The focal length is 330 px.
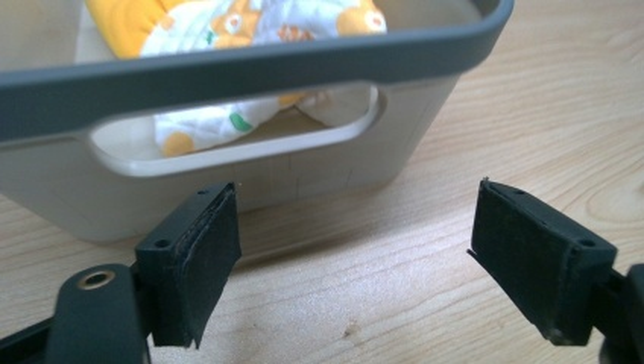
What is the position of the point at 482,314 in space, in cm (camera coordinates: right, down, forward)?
(6.8, 5.6, 13.9)

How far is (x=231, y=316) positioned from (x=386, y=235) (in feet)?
0.25

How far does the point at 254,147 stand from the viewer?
0.11 metres

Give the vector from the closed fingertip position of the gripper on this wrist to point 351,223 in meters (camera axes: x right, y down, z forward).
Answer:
(0.004, 0.012, 0.044)

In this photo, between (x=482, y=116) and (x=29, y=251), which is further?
(x=482, y=116)

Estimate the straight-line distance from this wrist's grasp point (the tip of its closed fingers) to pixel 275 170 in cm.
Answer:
3.1

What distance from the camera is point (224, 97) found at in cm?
8.6

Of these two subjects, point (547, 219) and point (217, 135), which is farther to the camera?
point (217, 135)

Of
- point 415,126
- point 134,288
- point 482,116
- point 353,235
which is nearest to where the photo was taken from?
point 134,288

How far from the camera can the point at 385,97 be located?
0.10 m

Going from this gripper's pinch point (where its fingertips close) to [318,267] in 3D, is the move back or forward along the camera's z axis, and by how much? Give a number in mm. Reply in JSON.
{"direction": "forward", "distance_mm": 31}

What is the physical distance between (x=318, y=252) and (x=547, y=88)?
20.7cm

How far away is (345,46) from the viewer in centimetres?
8.5

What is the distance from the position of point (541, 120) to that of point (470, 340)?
154 millimetres

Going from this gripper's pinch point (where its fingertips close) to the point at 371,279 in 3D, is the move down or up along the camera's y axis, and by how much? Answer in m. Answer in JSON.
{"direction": "down", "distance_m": 0.035}

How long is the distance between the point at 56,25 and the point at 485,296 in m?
0.27

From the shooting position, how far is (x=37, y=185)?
99 mm

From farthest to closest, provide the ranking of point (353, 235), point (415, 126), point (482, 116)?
point (482, 116) > point (353, 235) > point (415, 126)

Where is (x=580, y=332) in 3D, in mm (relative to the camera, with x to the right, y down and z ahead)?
(54, 32, 69)

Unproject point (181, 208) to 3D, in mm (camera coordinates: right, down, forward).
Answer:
(-34, 6, 80)

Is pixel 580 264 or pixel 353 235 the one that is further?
pixel 353 235

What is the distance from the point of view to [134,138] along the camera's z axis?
17.1 cm

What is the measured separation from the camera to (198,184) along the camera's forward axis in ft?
0.39

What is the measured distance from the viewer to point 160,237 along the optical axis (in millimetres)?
68

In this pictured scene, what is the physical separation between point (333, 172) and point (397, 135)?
0.03 m

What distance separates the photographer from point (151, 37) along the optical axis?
168 millimetres

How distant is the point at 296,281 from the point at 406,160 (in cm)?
7.5
